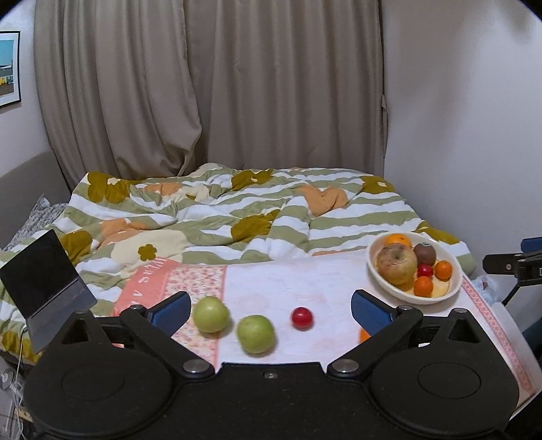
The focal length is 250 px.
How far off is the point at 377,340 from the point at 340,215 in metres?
0.951

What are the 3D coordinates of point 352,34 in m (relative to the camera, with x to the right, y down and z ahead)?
(0.459, -1.147, 1.038)

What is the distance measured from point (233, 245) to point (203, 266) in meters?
0.365

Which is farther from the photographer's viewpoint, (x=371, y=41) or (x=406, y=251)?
(x=371, y=41)

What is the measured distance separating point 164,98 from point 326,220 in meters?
1.038

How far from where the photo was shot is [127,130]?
118.0 cm

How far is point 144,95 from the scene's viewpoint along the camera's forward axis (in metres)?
1.106

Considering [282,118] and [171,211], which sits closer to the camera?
[171,211]

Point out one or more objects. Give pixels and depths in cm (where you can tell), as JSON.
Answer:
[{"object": "stand", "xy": [44, 274]}, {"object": "white bowl", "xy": [373, 267], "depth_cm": 40.3}, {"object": "striped floral quilt", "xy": [237, 210], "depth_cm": 102.5}, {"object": "small red fruit", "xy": [302, 318], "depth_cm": 34.6}]

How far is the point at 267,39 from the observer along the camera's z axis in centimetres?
108.6

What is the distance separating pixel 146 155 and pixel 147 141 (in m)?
0.086

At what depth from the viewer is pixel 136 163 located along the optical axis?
1.293m

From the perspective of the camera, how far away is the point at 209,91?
1.224 metres

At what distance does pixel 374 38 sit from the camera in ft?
3.387

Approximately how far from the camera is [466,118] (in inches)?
26.90

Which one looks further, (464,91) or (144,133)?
(144,133)

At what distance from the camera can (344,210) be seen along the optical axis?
1.007 meters

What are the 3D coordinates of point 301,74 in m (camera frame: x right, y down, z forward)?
(0.171, -0.912, 1.210)
